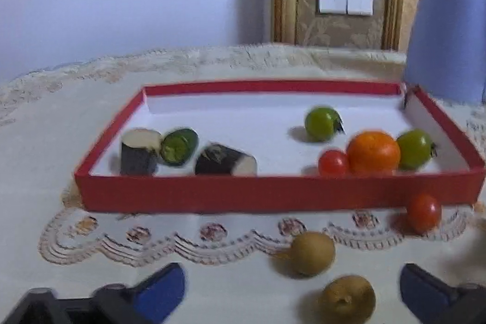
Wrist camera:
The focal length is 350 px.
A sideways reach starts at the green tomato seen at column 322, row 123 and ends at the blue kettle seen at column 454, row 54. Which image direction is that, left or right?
right
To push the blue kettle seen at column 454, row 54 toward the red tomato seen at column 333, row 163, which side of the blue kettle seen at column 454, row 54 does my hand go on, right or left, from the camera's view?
right
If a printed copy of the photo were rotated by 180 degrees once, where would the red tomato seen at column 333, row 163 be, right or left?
left
